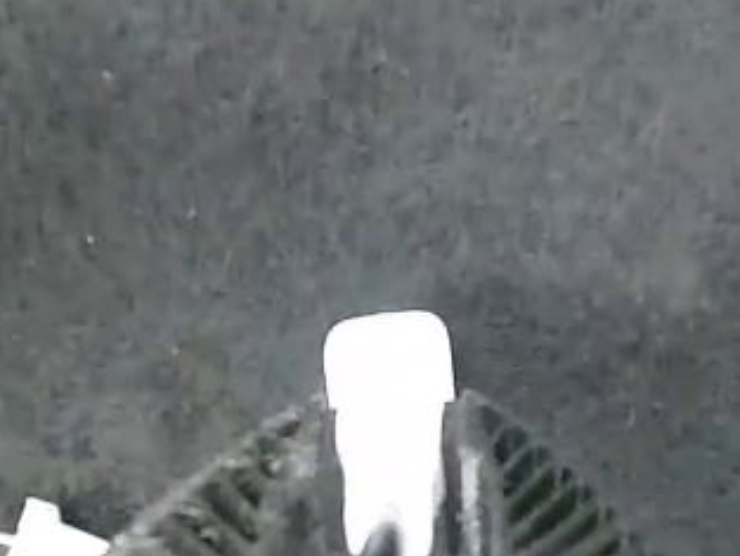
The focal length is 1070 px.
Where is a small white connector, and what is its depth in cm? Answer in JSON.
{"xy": [391, 384], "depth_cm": 12.7}
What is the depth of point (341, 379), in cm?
12.7
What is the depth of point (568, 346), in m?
0.139
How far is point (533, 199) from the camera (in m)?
0.134
